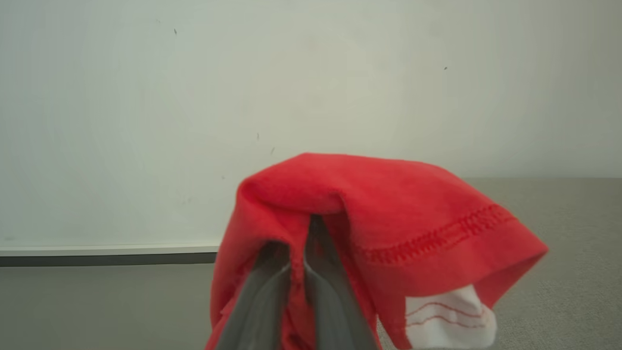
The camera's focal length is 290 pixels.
1. how far away is the spot at pixel (381,60) from the camera in this shot
(in cm) Leave out the unit.
60.9
2. Quick one: depth of the spot at pixel (16,328)? (in cm) Leave out the unit.
58.3
3. Depth of the spot at pixel (524,347) from the viewer? (in cm) Leave out the unit.
25.3
